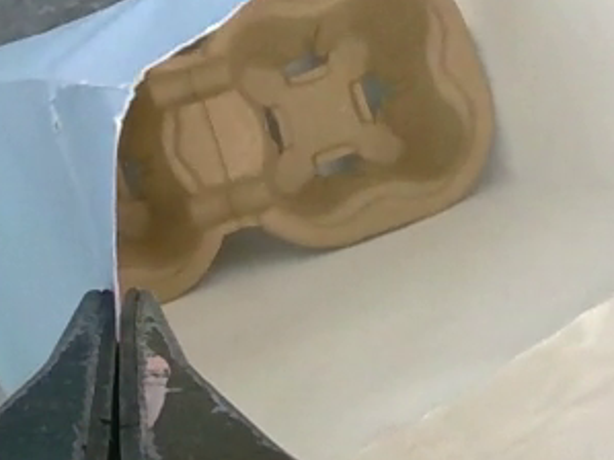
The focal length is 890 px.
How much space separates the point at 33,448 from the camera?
8.1 cm

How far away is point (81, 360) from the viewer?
0.107 meters

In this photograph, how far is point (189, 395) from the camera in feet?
0.322

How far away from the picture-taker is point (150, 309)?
0.132m
